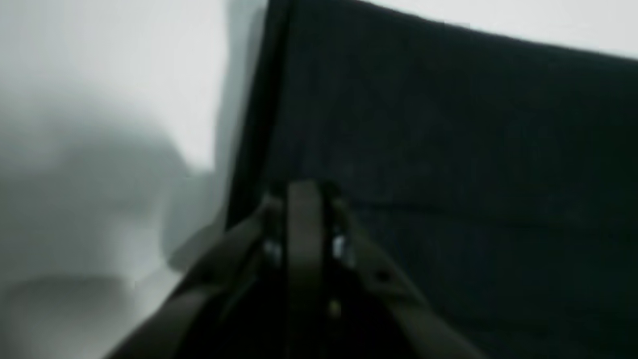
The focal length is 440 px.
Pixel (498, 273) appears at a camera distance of 17.0 cm.
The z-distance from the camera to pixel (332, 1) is 18.1 cm.
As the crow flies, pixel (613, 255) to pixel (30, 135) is 23.8 cm.
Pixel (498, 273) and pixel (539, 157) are 4.7 cm apart.
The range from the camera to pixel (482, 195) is 17.0 cm.
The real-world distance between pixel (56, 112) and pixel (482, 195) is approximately 17.4 cm.
